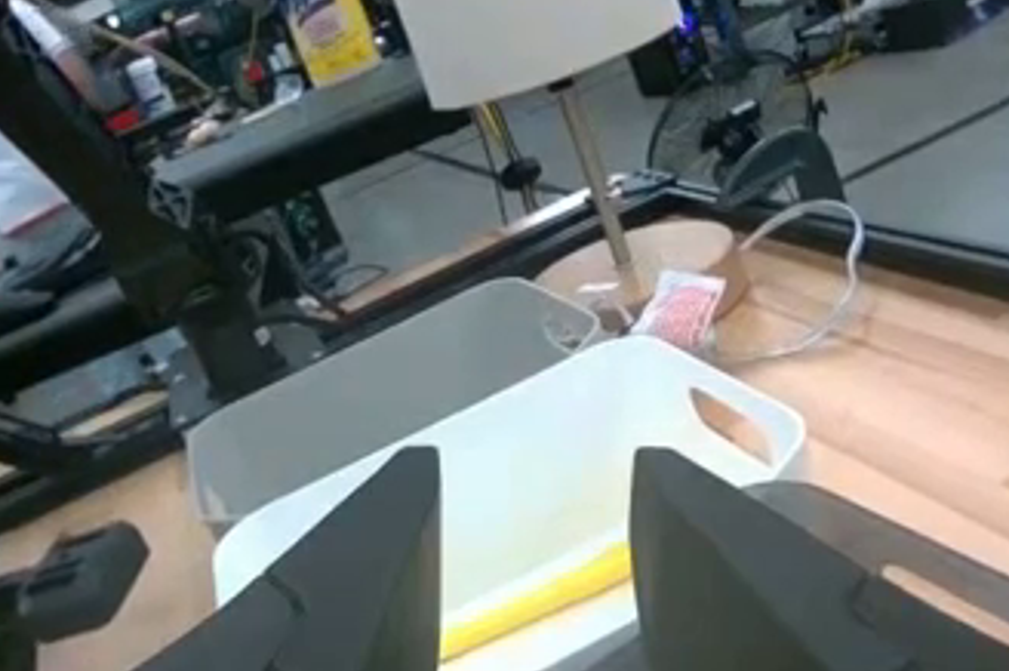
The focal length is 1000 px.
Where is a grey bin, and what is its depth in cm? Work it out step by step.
Pixel: (496, 333)
Endpoints: (193, 485), (561, 300)
Size in the image = sqrt((561 - 193)^2 + (485 - 300)^2) = 412 px
True size ≈ 20.5 cm
Distance from the camera = focal length * true size / size in the image = 1000 * 20.5 / 412 = 49.8 cm
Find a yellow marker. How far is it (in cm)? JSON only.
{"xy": [576, 586], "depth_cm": 34.3}
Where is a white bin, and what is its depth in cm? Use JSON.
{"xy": [536, 450], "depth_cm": 38.6}
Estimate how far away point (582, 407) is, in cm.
38.9
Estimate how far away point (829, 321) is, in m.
0.533
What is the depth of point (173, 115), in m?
3.850
